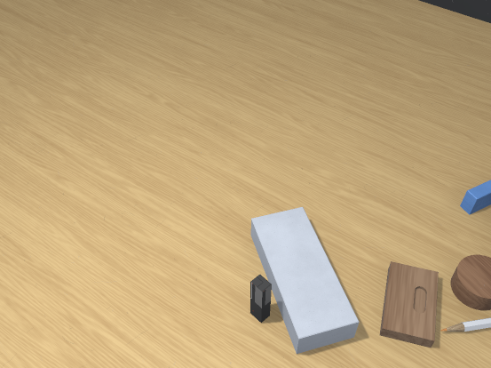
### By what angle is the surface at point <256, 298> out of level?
90°.

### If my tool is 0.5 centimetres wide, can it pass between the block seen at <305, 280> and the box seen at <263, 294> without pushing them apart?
Yes.

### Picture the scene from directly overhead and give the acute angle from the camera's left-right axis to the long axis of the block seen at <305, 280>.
74°.

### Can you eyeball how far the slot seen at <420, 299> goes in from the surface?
0.4 centimetres.

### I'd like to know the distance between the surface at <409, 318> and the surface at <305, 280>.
10.7 centimetres.

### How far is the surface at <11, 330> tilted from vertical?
90°.

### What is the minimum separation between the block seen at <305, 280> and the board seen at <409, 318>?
2.5 centimetres.

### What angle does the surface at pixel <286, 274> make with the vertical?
90°.

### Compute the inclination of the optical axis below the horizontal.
46°.

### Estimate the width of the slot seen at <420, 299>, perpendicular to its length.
1.2 centimetres.

